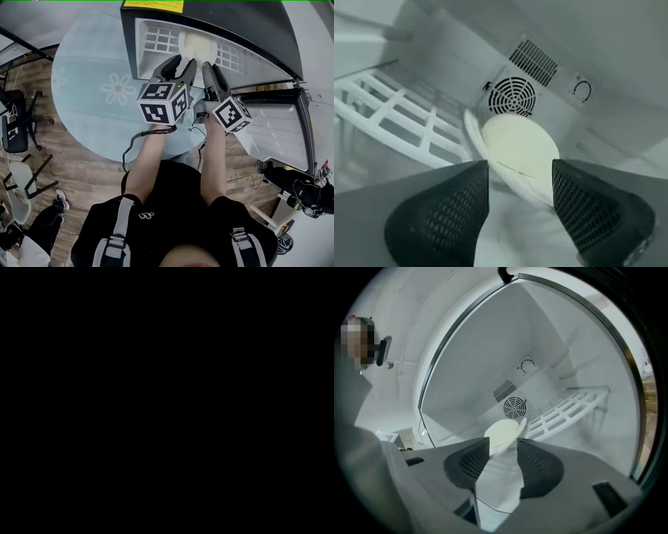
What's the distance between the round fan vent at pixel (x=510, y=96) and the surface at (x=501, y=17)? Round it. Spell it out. Twelve centimetres
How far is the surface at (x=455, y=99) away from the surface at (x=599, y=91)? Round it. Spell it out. Twenty-eight centimetres
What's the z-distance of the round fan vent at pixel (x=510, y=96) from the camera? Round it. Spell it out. Twenty-seven centimetres
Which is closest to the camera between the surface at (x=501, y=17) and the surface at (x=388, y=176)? The surface at (x=501, y=17)
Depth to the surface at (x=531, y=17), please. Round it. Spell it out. Twenty-two centimetres
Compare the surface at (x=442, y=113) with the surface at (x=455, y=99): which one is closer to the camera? The surface at (x=442, y=113)
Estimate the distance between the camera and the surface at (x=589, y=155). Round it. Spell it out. Thirty-two centimetres
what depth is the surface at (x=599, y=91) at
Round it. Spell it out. Thirty-two centimetres
